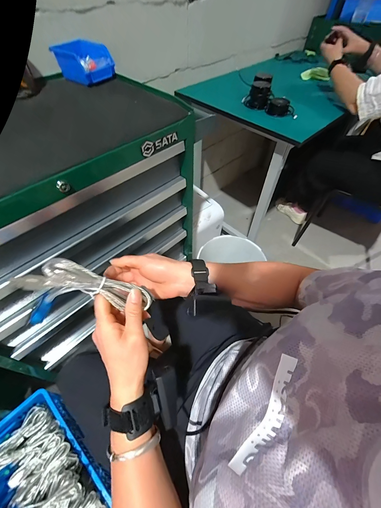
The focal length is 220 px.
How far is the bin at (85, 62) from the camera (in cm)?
66.2
